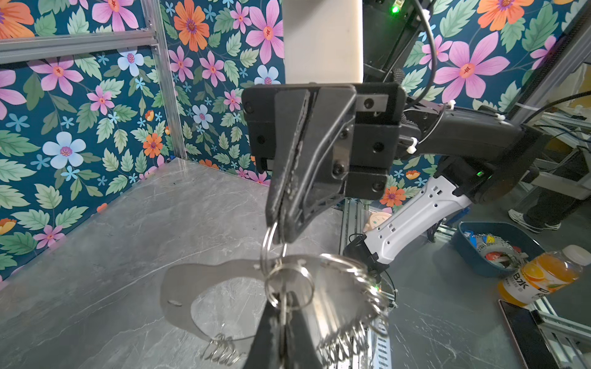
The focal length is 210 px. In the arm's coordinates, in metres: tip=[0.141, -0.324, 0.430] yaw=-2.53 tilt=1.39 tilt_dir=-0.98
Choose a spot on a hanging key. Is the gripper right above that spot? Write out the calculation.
Hanging key: pixel (283, 308)
Spot straight below the gripper: (281, 305)
Gap right in the image ~ -0.001 m
Gap up in the image ~ -0.007 m
Image right, in the arm's axes = (cos(yaw), sin(yaw)) = (cos(-2.53), sin(-2.53)) = (-0.819, -0.574)
Image up, in the arm's axes = (-sin(yaw), cos(yaw)) = (0.574, -0.819)
Move = gap right * image right + gap up * image up = -0.001 * (-0.819, -0.574) + (-0.007) * (0.574, -0.819) = (-0.003, 0.006) m
New position = tip + move = (0.141, -0.324) + (-0.003, 0.006) = (0.138, -0.318) m
Length of the move = sqrt((-0.003)**2 + 0.006**2) = 0.007 m
Lined up (within 0.02 m)? 0.007 < 0.02, so yes
